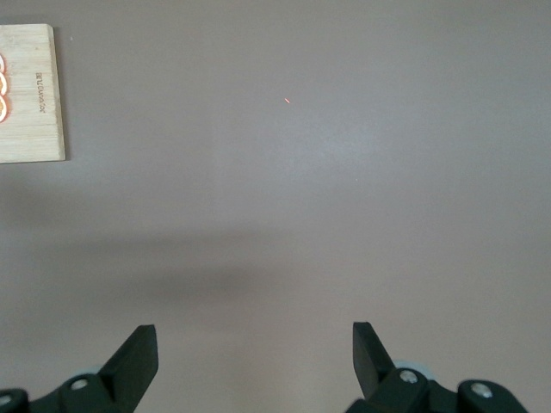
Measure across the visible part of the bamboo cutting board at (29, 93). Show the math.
Actual span: about 23.4 cm
Edge pixels: (27, 25), (32, 161)
Apparent span = sqrt((32 - 27)^2 + (161 - 25)^2) = 136 px
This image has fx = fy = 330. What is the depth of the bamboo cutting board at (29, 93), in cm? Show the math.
Depth = focal length * actual span / apparent span = 330 * 23.4 / 136 = 56.8 cm
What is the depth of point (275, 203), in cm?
62.6
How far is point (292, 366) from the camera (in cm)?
65.3
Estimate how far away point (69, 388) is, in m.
0.10
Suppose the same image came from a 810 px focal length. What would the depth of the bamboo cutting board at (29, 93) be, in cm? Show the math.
Depth = focal length * actual span / apparent span = 810 * 23.4 / 136 = 139.4 cm
